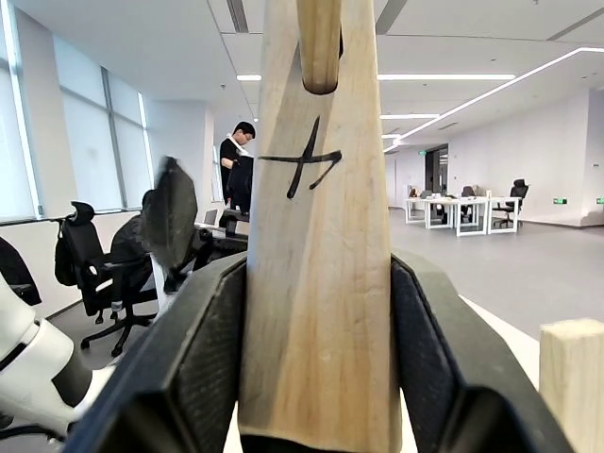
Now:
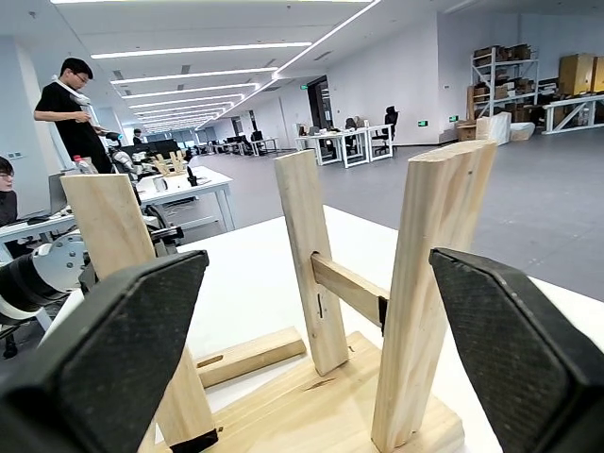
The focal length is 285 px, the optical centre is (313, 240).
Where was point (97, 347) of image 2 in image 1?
on the gripper
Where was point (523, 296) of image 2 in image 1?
on the gripper
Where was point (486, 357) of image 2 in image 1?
on the gripper
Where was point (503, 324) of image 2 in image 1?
on the gripper
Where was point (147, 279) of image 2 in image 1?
on the gripper
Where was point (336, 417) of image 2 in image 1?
out of view
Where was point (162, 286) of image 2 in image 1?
on the gripper
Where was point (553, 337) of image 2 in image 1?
on the gripper
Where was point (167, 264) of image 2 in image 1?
on the gripper
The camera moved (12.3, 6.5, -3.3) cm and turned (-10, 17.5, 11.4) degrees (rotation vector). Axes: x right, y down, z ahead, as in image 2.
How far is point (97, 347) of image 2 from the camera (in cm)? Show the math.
Same point in image 1: it moves with the camera, so can't triangulate
Estimated depth ≈ 5.4 cm
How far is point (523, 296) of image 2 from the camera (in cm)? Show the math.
Same point in image 1: it moves with the camera, so can't triangulate
Estimated depth ≈ 6.1 cm
